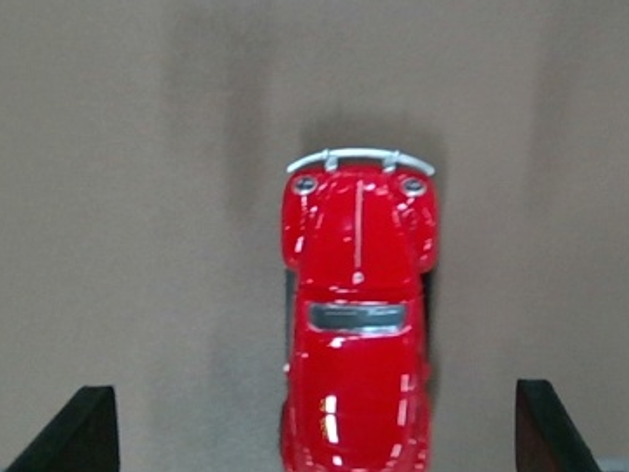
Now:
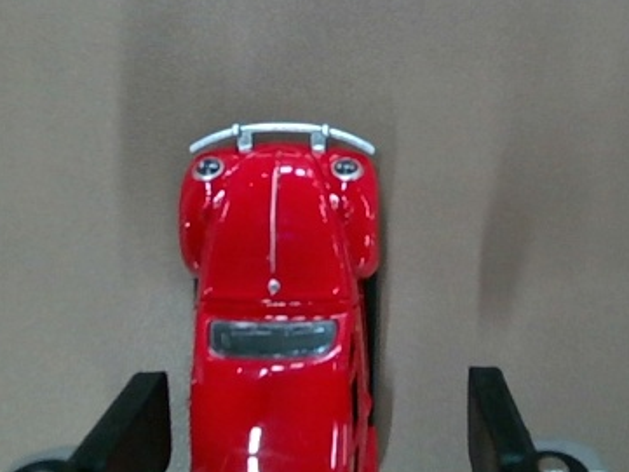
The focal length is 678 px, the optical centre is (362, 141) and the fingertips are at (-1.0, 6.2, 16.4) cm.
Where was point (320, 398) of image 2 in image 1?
[392, 365]
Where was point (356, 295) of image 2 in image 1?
[419, 285]
